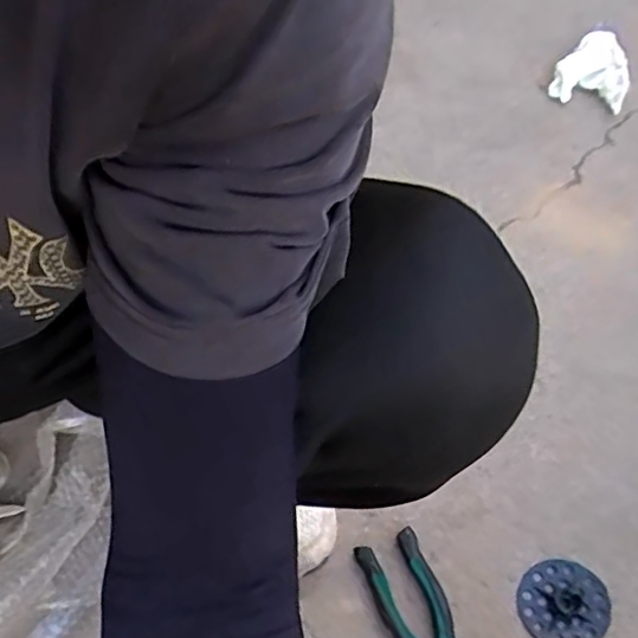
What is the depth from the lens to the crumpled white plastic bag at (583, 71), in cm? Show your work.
Edges: (612, 31), (613, 114)
True size across the view: about 9.8 cm
Size in pixels = sqrt((613 - 612)^2 + (114 - 31)^2) = 83 px
Focal length: about 690 px
Distance from the camera = focal length * true size / size in pixels = 690 * 9.8 / 83 = 81.5 cm
